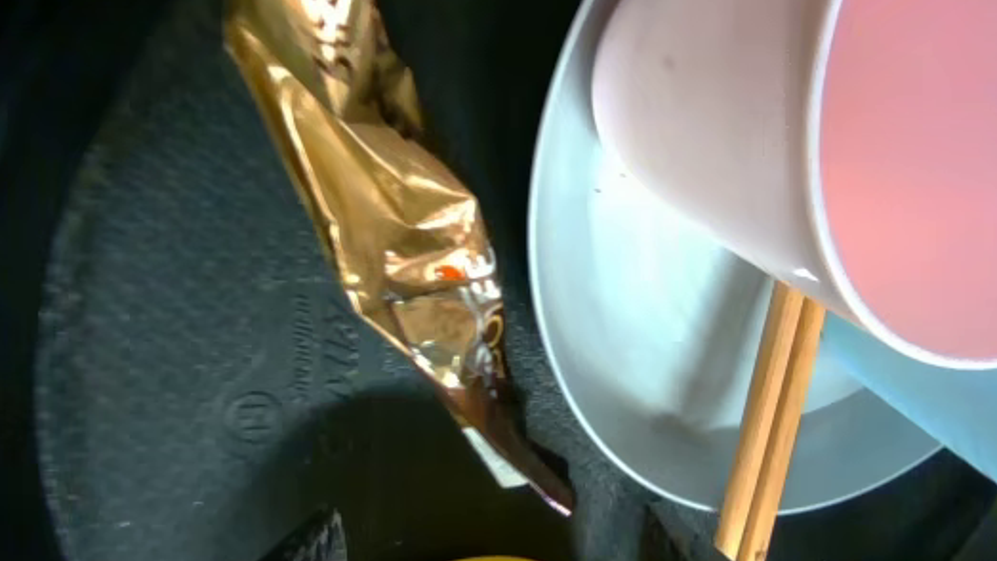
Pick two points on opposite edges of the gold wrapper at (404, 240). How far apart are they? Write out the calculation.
Physical size ≈ 3.2 cm
Edges: (337, 273), (476, 206)
Size in the image = √((476 − 337)² + (273 − 206)²) = 154 px
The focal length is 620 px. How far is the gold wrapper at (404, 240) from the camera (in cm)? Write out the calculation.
Depth = focal length × physical size / size in the image = 620 × 3.2 / 154 = 12.9 cm
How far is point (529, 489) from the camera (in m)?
0.183
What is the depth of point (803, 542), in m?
0.228
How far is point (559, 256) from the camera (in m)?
0.149
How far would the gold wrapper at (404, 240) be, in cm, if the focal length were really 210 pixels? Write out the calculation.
Depth = focal length × physical size / size in the image = 210 × 3.2 / 154 = 4.4 cm
